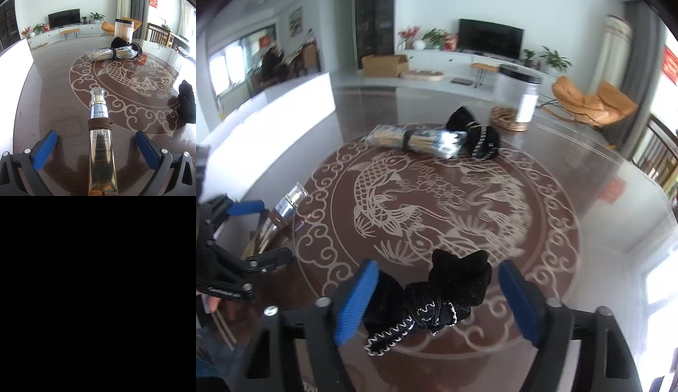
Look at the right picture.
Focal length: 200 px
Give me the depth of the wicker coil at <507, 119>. 13.1in, roughly.
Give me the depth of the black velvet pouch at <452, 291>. 3.9in, roughly.
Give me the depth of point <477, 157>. 9.8in, roughly.
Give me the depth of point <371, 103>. 16.0in, roughly.
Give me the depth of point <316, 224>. 6.8in, roughly.
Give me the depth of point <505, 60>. 83.0in, roughly.
